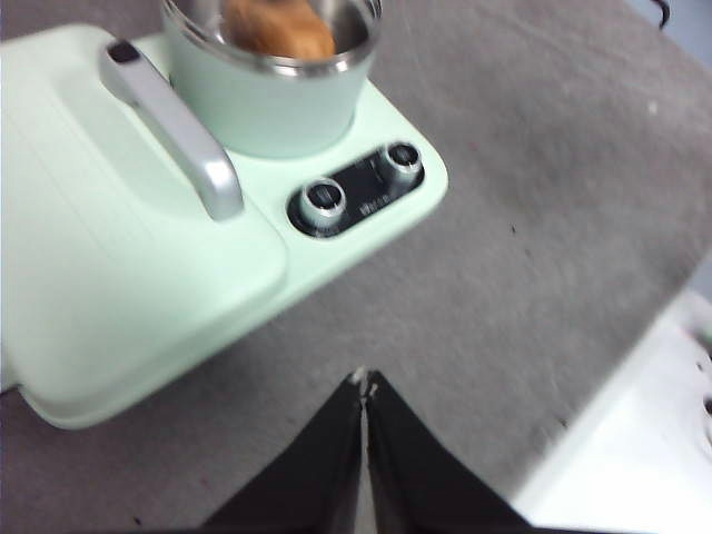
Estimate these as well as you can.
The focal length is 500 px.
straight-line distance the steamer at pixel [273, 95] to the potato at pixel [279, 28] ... 52 mm
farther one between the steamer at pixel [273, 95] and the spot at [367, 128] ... the spot at [367, 128]
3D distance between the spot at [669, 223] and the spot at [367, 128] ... 366 mm
